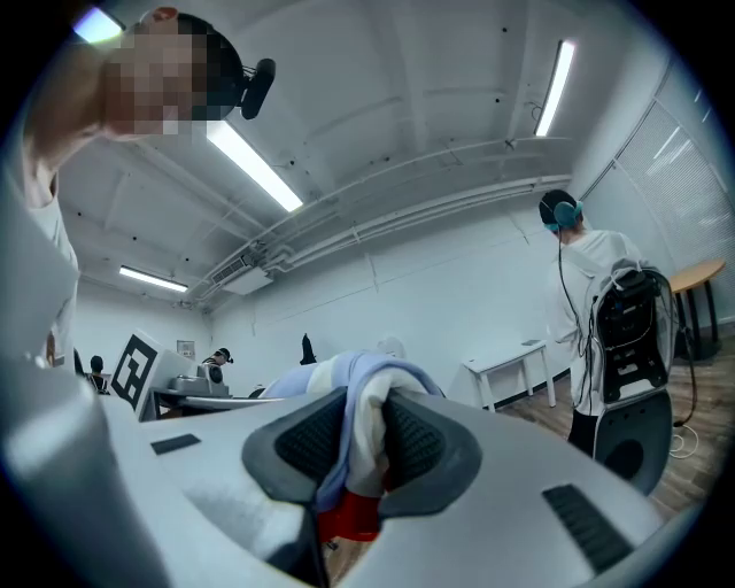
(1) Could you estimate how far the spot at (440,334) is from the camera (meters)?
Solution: 2.03
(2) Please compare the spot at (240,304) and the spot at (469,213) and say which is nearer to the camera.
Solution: spot at (469,213)
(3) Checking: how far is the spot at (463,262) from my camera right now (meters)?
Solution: 2.14
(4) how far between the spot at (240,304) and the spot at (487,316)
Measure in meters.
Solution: 4.32
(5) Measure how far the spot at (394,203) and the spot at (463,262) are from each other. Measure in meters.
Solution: 1.37
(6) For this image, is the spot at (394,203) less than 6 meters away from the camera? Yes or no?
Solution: yes
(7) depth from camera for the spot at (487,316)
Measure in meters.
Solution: 1.90
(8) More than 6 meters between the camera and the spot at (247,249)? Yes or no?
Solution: no
